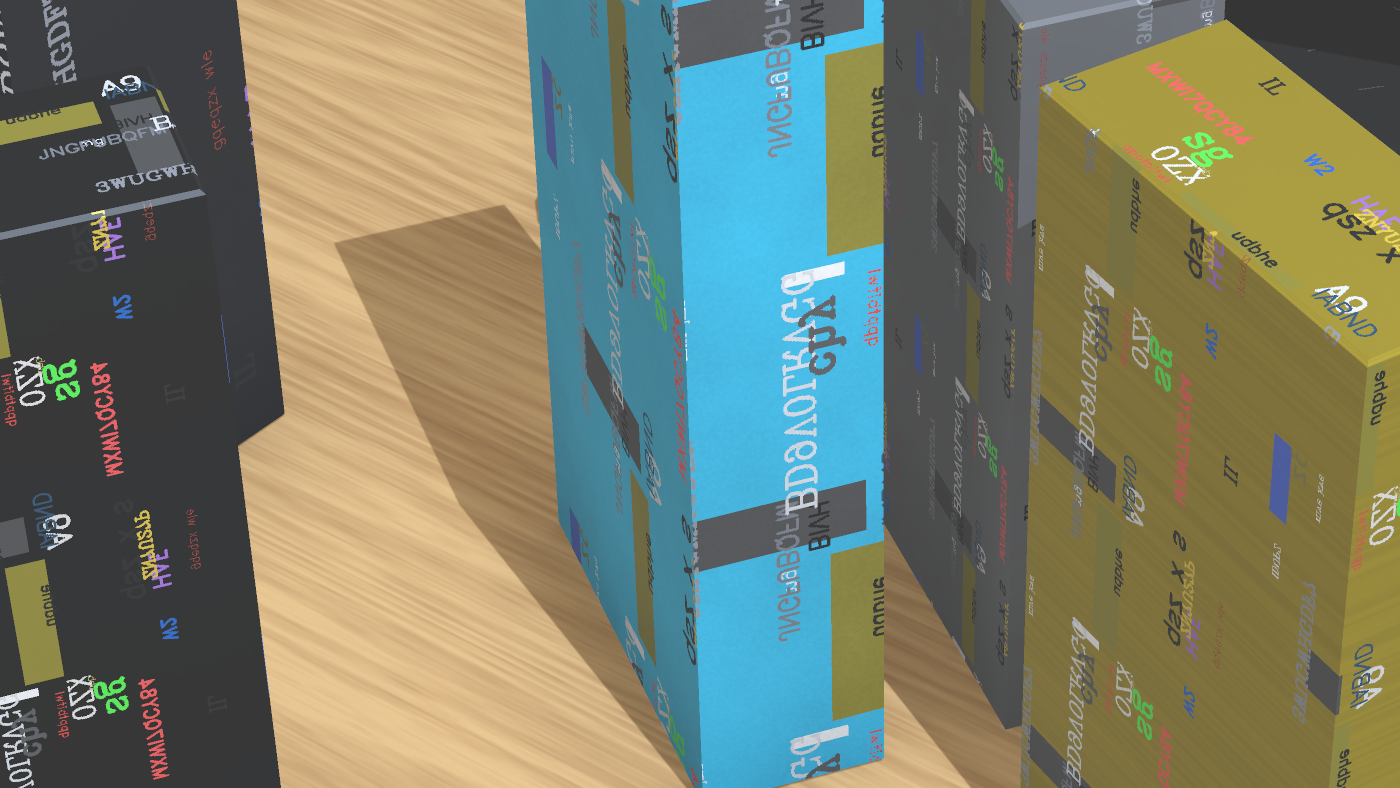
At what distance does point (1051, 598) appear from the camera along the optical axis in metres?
0.736

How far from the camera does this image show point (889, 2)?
2.545 ft

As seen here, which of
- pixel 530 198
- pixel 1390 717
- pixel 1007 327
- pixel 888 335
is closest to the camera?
pixel 1390 717

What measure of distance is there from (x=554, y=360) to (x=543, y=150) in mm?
53

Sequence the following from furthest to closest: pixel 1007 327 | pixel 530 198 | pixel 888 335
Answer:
pixel 530 198, pixel 888 335, pixel 1007 327

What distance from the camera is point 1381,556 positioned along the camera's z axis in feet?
2.110

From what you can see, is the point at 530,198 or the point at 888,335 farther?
the point at 530,198

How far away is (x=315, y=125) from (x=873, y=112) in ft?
0.982

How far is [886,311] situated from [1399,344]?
0.707ft

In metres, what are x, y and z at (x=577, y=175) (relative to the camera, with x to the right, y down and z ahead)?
(-0.023, -0.041, 0.774)

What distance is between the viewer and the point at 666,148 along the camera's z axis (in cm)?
70.6

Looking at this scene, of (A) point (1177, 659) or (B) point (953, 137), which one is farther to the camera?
(B) point (953, 137)

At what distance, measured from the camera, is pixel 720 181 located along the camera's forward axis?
0.706 m

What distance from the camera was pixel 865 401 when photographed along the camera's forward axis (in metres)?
0.747

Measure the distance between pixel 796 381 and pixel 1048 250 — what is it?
0.215 feet

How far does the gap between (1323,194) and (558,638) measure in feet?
0.785

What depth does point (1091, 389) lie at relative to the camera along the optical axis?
69.6 centimetres

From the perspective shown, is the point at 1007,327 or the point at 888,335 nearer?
the point at 1007,327

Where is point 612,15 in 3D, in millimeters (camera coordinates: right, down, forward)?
(-15, -66, 721)

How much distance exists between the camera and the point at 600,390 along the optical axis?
0.797 meters

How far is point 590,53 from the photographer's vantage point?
74.3 cm

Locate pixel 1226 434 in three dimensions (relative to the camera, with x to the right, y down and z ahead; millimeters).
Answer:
(84, 6, 660)

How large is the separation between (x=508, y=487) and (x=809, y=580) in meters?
0.122
